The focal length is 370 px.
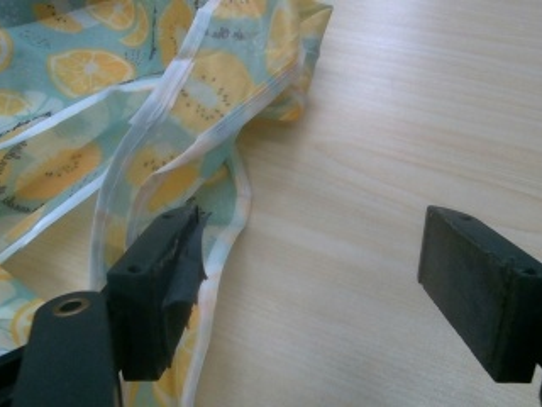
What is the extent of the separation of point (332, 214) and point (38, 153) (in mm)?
153

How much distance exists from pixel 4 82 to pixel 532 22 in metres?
0.36

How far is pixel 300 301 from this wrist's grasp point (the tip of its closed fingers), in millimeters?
53

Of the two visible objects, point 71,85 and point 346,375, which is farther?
point 71,85

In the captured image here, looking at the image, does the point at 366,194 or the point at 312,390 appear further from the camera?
the point at 366,194

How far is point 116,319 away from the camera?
67 millimetres

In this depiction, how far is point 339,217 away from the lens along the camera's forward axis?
0.575 ft

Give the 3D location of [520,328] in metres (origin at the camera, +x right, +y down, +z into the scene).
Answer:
(0.046, 0.023, 0.067)

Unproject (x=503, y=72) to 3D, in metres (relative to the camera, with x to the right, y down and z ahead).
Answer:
(0.148, -0.083, 0.230)

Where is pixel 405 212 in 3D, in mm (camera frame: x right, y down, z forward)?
(65, 4, 175)

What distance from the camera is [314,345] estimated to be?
0.467ft

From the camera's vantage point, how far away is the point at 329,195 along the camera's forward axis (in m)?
0.18

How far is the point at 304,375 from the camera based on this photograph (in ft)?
0.45

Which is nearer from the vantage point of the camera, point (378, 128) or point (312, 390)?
point (312, 390)

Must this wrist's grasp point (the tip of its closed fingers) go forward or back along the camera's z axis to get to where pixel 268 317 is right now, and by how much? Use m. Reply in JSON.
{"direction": "forward", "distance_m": 0.037}

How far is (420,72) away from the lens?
23.4 cm

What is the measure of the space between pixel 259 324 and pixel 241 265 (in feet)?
0.09

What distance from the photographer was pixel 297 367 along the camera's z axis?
5.44 inches

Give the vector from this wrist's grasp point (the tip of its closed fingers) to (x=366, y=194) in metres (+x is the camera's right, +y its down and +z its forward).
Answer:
(0.037, -0.011, 0.070)

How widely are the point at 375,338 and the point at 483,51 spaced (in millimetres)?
210

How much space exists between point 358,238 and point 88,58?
0.20 metres

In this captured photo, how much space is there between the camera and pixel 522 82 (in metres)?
0.22

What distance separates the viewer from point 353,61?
24.6 centimetres

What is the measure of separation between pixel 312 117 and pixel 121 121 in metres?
0.11

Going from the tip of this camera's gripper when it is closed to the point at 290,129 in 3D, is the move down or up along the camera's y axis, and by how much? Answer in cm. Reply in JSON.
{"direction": "up", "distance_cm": 4.9}
